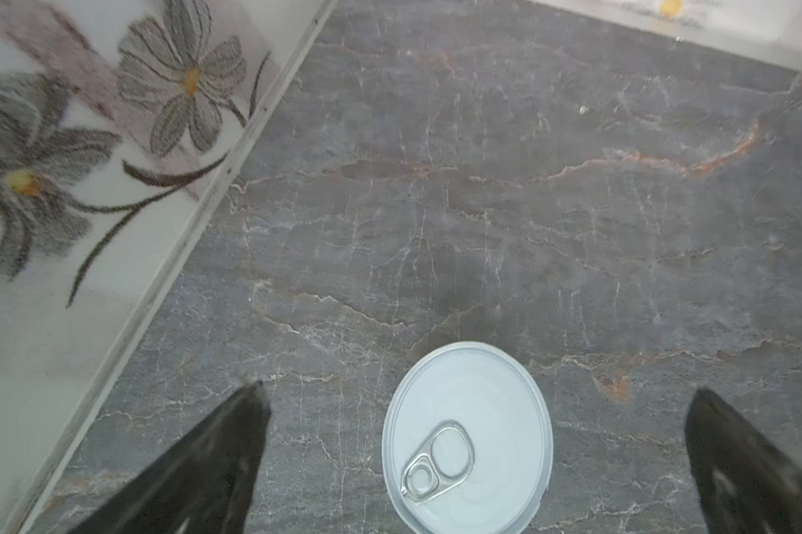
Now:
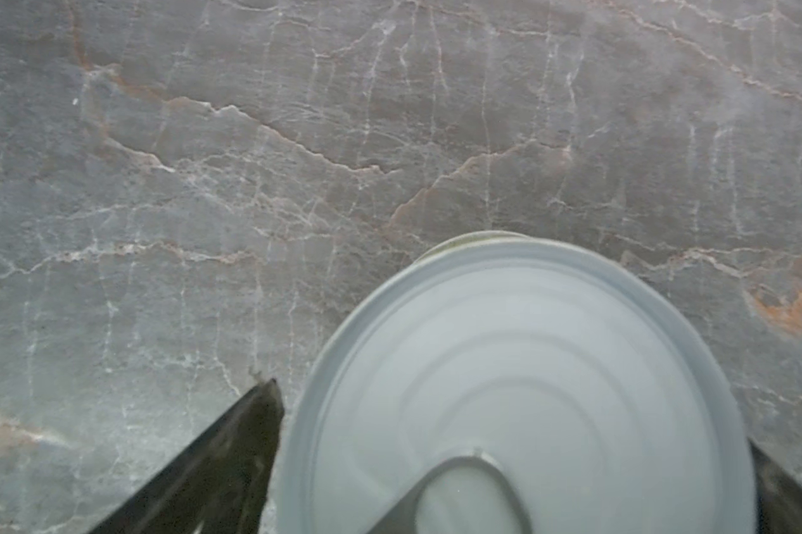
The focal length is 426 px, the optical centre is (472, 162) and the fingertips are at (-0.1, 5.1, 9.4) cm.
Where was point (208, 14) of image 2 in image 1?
[318, 250]
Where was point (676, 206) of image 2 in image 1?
[555, 333]
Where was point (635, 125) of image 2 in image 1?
[531, 292]
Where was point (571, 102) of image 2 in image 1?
[498, 282]
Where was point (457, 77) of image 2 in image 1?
[441, 273]
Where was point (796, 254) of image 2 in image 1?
[618, 355]
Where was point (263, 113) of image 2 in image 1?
[344, 298]
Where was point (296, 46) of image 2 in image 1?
[362, 263]
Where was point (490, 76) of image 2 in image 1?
[458, 272]
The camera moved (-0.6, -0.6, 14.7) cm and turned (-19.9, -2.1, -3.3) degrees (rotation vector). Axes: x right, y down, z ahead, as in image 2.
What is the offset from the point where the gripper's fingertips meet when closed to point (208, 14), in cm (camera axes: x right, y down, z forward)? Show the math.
In image 1: (318, 250)
Lens distortion: small
With the camera's turn undone = (318, 250) rotated by (19.9, 2.1, 3.3) degrees = (336, 92)
Parallax in x = 336 - 208 = 128 px
Pixels from centre = 336 - 472 = -136 px
Depth = (focal length × move right - pixels from centre × move ahead) / parallax = (426 × (-0.6) - (-136) × 14.7) / 128 = (-255.6 - (-1999.2)) / 128 = 1743.6 / 128 = 13.6 cm
Right of the camera ≈ -8.5 cm
Down from the camera ≈ -4.5 cm
From the fingertips = (right, down, depth) - fingertips = (-8.5, -4.5, 13.6) - (-0.1, 5.1, 9.4) = (-8.4, -9.6, 4.2) cm
Is that point where the fingertips would close? no
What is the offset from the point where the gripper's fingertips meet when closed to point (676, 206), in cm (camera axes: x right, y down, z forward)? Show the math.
In image 1: (555, 333)
Lens distortion: small
With the camera's turn undone = (555, 333) rotated by (19.9, 2.1, 3.3) degrees = (559, 182)
Parallax in x = 559 - 676 = -117 px
Pixels from centre = 559 - 472 = 87 px
Depth = (focal length × move right - pixels from centre × move ahead) / parallax = (426 × (-0.6) - 87 × 14.7) / (-117) = (-255.6 - 1278.9) / (-117) = -1534.5 / (-117) = 13.1 cm
Right of the camera = (x - centre x) × depth / focal length = (676 - 472) × 13.1 / 426 = 6.3 cm
Down from the camera = (y - centre y) × depth / focal length = (206 - 162) × 13.1 / 426 = 1.4 cm
From the fingertips = (right, down, depth) - fingertips = (6.3, 1.4, 13.1) - (-0.1, 5.1, 9.4) = (6.4, -3.7, 3.7) cm
Is that point where the fingertips would close? no
